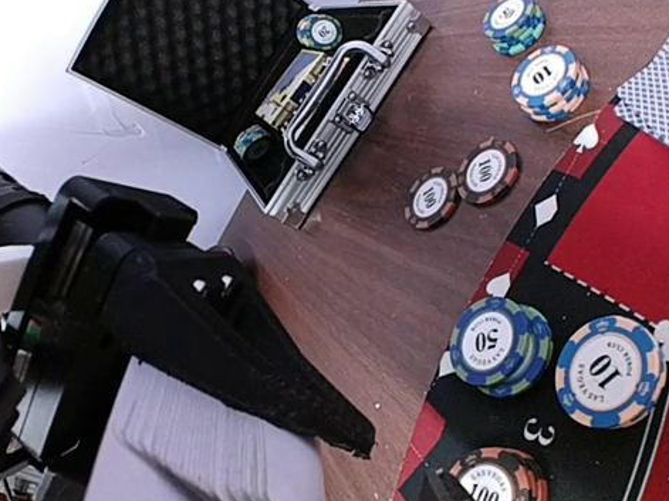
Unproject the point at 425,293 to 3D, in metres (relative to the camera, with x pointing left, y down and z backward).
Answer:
(-0.049, 0.023, -0.255)

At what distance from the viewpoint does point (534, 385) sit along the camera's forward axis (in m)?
0.181

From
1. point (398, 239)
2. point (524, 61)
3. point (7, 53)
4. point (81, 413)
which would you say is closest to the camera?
point (81, 413)

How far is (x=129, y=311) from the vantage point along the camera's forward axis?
10.3 centimetres

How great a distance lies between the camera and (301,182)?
0.373 m

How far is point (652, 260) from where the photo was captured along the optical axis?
160 millimetres

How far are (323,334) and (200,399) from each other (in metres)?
0.206

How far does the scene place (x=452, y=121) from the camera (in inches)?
11.59

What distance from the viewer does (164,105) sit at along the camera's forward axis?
496 millimetres

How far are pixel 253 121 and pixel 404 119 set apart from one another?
225 mm

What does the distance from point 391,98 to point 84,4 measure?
0.357 m

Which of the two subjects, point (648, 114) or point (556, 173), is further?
point (556, 173)

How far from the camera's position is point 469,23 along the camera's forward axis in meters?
0.321

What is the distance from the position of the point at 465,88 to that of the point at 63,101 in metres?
0.431

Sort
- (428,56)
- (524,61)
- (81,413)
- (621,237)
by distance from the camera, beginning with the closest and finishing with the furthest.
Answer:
1. (81,413)
2. (621,237)
3. (524,61)
4. (428,56)

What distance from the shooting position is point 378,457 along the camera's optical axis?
0.231m

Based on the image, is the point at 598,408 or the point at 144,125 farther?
the point at 144,125

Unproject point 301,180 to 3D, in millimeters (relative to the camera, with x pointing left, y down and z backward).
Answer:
(25, -54, -370)

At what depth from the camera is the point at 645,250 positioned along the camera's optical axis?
0.164m

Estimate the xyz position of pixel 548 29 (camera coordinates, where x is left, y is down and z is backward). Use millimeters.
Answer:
(-132, -134, -254)

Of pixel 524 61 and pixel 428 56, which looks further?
pixel 428 56

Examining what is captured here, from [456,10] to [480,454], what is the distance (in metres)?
0.318

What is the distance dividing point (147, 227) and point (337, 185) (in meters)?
0.260
